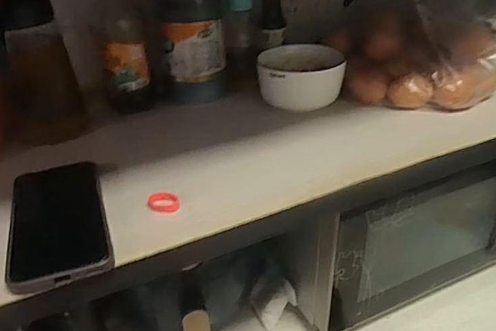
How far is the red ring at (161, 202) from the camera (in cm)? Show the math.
Edges: (147, 202), (179, 202)
Actual size ≈ 3.0 cm
Apparent size = 179 − 147 = 32 px
Focal length ≈ 450 px
Distance from the camera = focal length × actual size ÷ apparent size = 450 × 3.0 ÷ 32 = 42.2 cm
